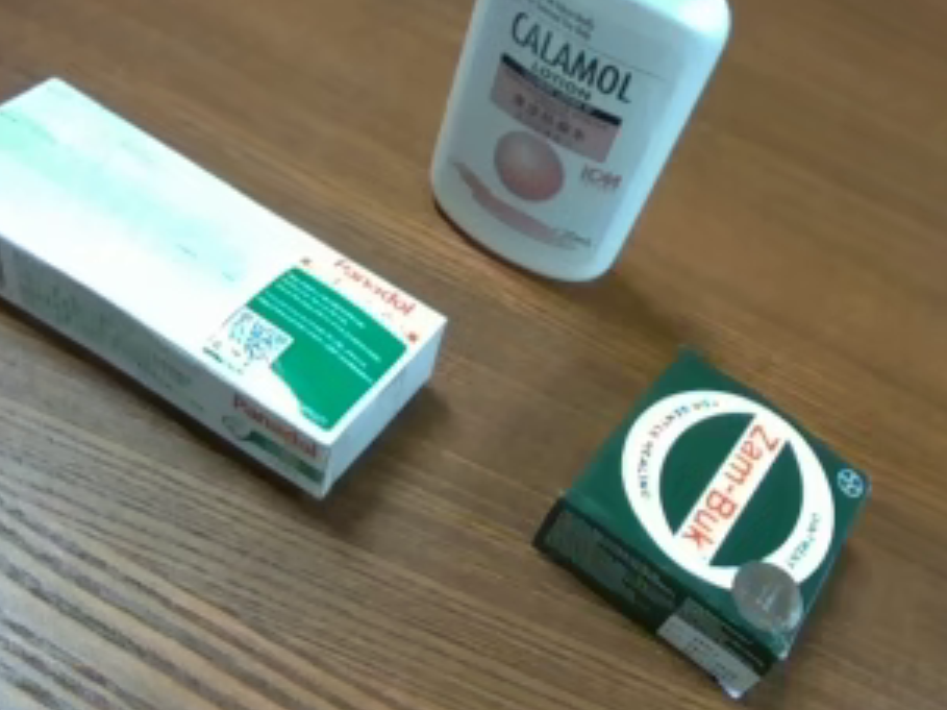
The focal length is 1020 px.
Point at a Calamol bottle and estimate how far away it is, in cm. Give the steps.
Location: (579, 82)
Edges: (471, 26), (703, 91)
Apparent size = √((703 − 471)² + (91 − 26)²) = 241 px
True size ≈ 6.2 cm
Depth = focal length × true size / apparent size = 1020 × 6.2 / 241 = 26.2 cm
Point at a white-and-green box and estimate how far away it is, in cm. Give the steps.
Location: (170, 276)
Edges: (104, 362), (217, 178)
Apparent size = √((217 − 104)² + (362 − 178)²) = 216 px
True size ≈ 5.2 cm
Depth = focal length × true size / apparent size = 1020 × 5.2 / 216 = 24.6 cm
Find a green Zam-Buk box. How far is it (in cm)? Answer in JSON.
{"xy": [714, 508], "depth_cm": 24.3}
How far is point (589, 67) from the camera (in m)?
0.25
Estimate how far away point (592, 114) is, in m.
0.26
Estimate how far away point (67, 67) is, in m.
0.30
